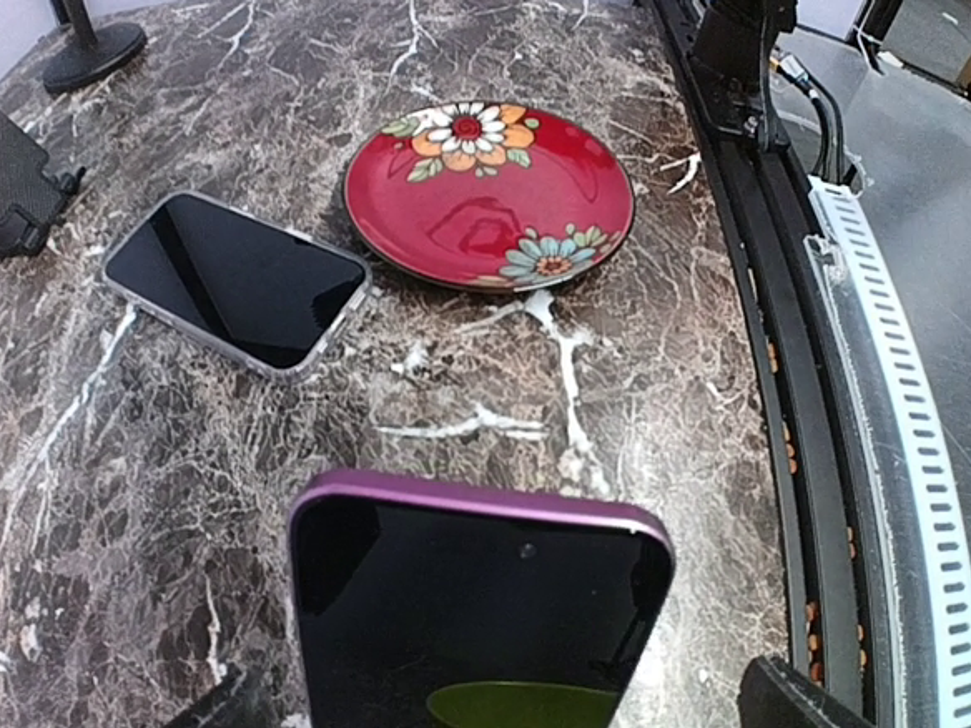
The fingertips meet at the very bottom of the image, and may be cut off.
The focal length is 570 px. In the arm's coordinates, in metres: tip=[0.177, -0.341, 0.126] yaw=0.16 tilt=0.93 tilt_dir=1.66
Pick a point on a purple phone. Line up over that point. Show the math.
Purple phone: at (479, 649)
Spot straight below the gripper: (504, 701)
Offset right in the image ≈ -0.005 m
Offset up in the image ≈ 0.010 m
Image right, in the arm's axes = (cos(yaw), sin(yaw)) = (cos(0.16), sin(0.16)) = (0.987, 0.159)
Image up, in the arm's axes = (-sin(yaw), cos(yaw)) = (-0.159, 0.987)
Move = offset right × image right + offset up × image up = -0.005 × (0.987, 0.159) + 0.010 × (-0.159, 0.987) = (-0.007, 0.009) m
Target = tip + move = (0.177, -0.341) + (-0.007, 0.009) = (0.170, -0.332) m
Length of the move = √((-0.007)² + 0.009²) = 0.011 m
Lined up before the move (within 0.02 m)? 0.011 < 0.02, so yes
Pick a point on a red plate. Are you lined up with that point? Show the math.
Red plate: at (487, 190)
Spot straight below the gripper: (504, 701)
Offset right in the image ≈ 0.000 m
Offset up in the image ≈ 0.253 m
Image right, in the arm's axes = (cos(yaw), sin(yaw)) = (cos(0.16), sin(0.16)) = (0.987, 0.159)
Image up, in the arm's axes = (-sin(yaw), cos(yaw)) = (-0.159, 0.987)
Move = offset right × image right + offset up × image up = 0.000 × (0.987, 0.159) + 0.253 × (-0.159, 0.987) = (-0.040, 0.250) m
Target = tip + move = (0.177, -0.341) + (-0.040, 0.250) = (0.137, -0.091) m
Length of the move = √((-0.040)² + 0.250²) = 0.253 m
Lined up (within 0.02 m)? 0.253 ≥ 0.02, so no
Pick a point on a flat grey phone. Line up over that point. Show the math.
Flat grey phone: at (233, 278)
Spot straight below the gripper: (504, 701)
Offset right in the image ≈ -0.127 m
Offset up in the image ≈ 0.182 m
Image right, in the arm's axes = (cos(yaw), sin(yaw)) = (cos(0.16), sin(0.16)) = (0.987, 0.159)
Image up, in the arm's axes = (-sin(yaw), cos(yaw)) = (-0.159, 0.987)
Move = offset right × image right + offset up × image up = -0.127 × (0.987, 0.159) + 0.182 × (-0.159, 0.987) = (-0.154, 0.159) m
Target = tip + move = (0.177, -0.341) + (-0.154, 0.159) = (0.023, -0.182) m
Length of the move = √((-0.154)² + 0.159²) = 0.221 m
Lined up before the move (within 0.02 m)? 0.221 ≥ 0.02, so no
